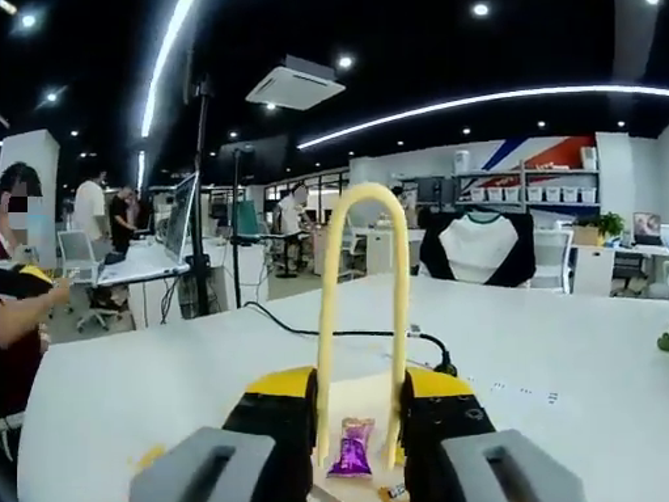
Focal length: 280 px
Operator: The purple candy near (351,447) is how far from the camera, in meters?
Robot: ~0.209 m
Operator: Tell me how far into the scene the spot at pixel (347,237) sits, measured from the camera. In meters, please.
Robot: ~3.837 m
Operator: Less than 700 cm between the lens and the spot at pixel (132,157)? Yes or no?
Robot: yes
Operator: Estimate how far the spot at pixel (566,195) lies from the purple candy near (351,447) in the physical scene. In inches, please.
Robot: ~187.5 in
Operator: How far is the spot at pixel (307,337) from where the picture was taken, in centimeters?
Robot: ~52.6 cm
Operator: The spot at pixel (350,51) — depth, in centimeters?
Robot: ~252.0 cm
